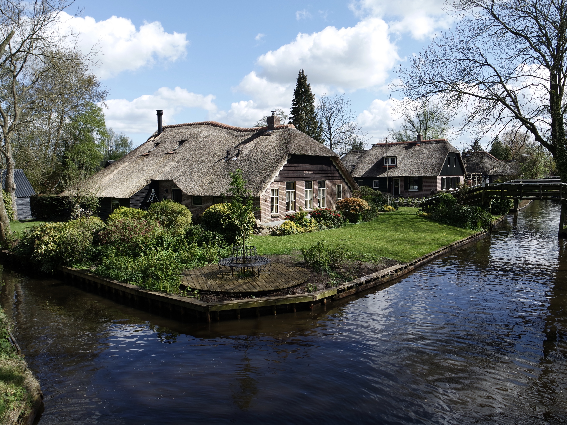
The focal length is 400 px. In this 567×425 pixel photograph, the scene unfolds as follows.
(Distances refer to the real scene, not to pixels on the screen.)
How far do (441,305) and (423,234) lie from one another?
1059cm

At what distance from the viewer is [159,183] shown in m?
25.2

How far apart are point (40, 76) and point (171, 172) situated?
9473 millimetres

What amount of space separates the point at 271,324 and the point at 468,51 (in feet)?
70.4

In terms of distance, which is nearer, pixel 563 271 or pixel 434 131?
pixel 563 271

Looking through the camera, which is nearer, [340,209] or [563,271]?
[563,271]

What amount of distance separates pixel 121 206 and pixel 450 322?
19208 millimetres

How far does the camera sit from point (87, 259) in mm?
15258

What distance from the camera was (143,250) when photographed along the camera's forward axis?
14828 mm

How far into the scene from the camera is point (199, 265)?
546 inches

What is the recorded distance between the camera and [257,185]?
68.2 ft

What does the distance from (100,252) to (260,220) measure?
326 inches

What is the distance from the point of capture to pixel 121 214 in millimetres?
21184

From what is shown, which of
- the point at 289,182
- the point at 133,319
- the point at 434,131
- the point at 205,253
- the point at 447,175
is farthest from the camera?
the point at 434,131

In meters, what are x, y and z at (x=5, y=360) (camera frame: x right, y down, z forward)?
(-4.92, 2.62, 7.12)

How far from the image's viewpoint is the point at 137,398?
700cm

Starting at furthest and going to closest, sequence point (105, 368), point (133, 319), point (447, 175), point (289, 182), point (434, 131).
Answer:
1. point (434, 131)
2. point (447, 175)
3. point (289, 182)
4. point (133, 319)
5. point (105, 368)

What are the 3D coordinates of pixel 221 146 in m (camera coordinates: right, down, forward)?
(-4.08, -4.36, 26.20)

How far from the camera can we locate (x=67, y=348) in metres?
9.11

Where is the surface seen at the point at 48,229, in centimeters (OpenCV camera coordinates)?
(-930, 69, 1590)

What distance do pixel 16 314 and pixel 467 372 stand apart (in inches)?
463

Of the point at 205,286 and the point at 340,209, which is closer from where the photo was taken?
the point at 205,286

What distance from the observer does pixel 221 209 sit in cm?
1677
